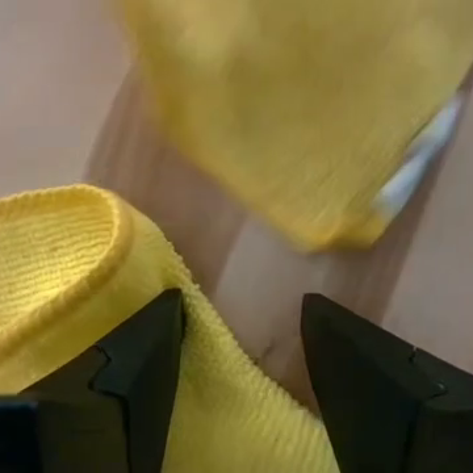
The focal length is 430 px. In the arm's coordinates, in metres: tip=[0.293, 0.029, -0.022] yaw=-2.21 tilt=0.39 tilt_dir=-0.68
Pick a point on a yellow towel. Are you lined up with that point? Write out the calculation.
Yellow towel: at (301, 86)
Spot straight below the gripper: (248, 314)
Offset right in the image ≈ 0.013 m
Offset up in the image ≈ 0.057 m
Image right, in the arm's axes = (cos(yaw), sin(yaw)) = (cos(-2.21), sin(-2.21)) = (-0.597, -0.803)
Image up, in the arm's axes = (-sin(yaw), cos(yaw)) = (0.803, -0.597)
Move = offset right × image right + offset up × image up = 0.013 × (-0.597, -0.803) + 0.057 × (0.803, -0.597) = (0.038, -0.044) m
New position = tip + move = (0.293, 0.029) + (0.038, -0.044) = (0.331, -0.015) m
Length of the move = √(0.038² + (-0.044)²) = 0.058 m
Lined up (within 0.02 m)? 0.058 ≥ 0.02, so no
